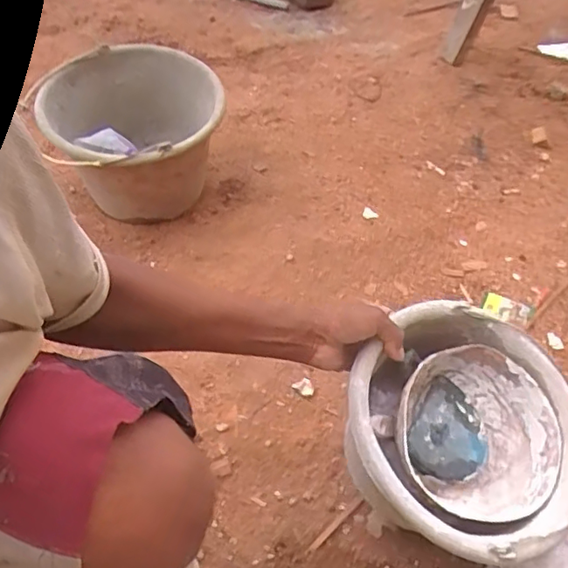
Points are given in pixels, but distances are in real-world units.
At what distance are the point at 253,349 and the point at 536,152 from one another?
0.963m

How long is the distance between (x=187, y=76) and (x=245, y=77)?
40.7cm

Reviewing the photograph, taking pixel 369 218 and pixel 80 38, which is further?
pixel 80 38

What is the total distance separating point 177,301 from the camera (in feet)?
1.703

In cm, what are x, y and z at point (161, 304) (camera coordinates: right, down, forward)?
(-11.1, 1.9, 51.7)

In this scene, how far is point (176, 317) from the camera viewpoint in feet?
1.722

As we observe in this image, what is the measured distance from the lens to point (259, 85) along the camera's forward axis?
132.5cm

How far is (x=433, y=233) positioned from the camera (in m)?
1.041

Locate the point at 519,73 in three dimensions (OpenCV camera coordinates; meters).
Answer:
(0.592, -0.529, 1.434)

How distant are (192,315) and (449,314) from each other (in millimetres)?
293

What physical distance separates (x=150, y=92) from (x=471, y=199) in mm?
627

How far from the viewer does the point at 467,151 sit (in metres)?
1.218

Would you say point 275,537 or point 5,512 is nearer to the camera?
point 5,512

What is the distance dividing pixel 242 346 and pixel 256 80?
949mm

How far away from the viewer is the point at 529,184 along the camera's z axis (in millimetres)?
1154

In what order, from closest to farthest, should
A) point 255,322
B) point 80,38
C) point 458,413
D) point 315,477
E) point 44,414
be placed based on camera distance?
point 44,414 → point 255,322 → point 458,413 → point 315,477 → point 80,38

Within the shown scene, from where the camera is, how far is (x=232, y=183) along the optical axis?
1.062 metres

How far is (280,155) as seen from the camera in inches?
44.70

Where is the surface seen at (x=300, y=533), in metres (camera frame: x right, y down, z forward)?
(0.019, 0.295, 0.674)

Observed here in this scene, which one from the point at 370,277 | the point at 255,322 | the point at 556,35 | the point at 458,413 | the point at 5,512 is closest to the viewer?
the point at 5,512

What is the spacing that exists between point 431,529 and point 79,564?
0.343 metres

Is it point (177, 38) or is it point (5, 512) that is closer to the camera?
point (5, 512)

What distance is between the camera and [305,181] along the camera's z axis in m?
1.090
